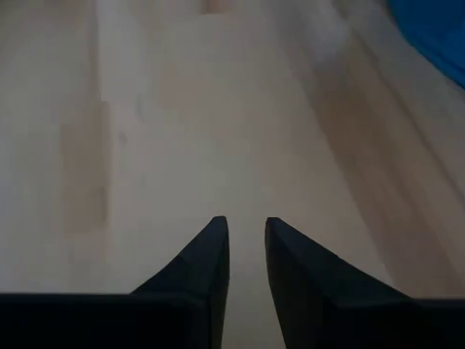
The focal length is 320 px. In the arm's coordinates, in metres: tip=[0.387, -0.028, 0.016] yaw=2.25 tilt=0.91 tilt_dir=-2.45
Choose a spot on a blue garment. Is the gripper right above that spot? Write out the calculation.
Blue garment: pixel (464, 32)
Where the gripper would land: (242, 254)
Gap right in the image ≈ 0.148 m
Gap up in the image ≈ 0.143 m
Image right, in the arm's axes = (cos(yaw), sin(yaw)) = (cos(2.25), sin(2.25)) = (-0.628, 0.778)
Image up, in the arm's axes = (-sin(yaw), cos(yaw)) = (-0.778, -0.628)
Move = gap right × image right + gap up × image up = 0.148 × (-0.628, 0.778) + 0.143 × (-0.778, -0.628) = (-0.204, 0.025) m
New position = tip + move = (0.387, -0.028) + (-0.204, 0.025) = (0.183, -0.003) m
Length of the move = √((-0.204)² + 0.025²) = 0.206 m
Lined up (within 0.02 m)? 0.206 ≥ 0.02, so no
